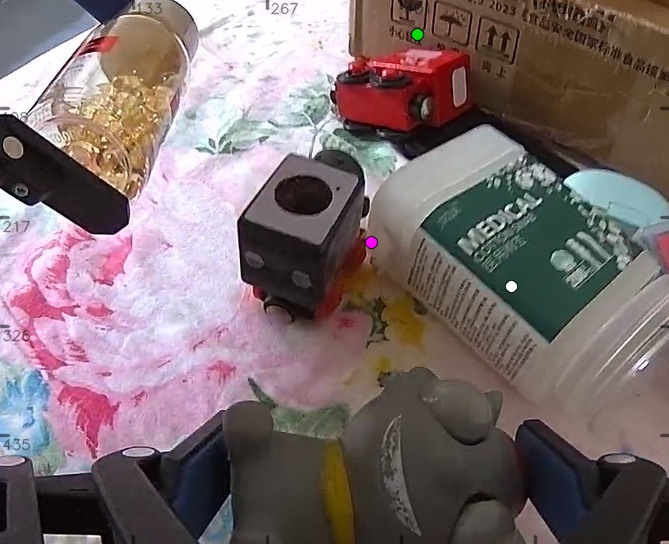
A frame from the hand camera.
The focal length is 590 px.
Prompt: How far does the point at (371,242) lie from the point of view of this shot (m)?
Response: 0.206

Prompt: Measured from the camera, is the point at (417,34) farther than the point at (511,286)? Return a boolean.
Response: True

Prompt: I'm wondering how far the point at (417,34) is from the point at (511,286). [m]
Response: 0.164

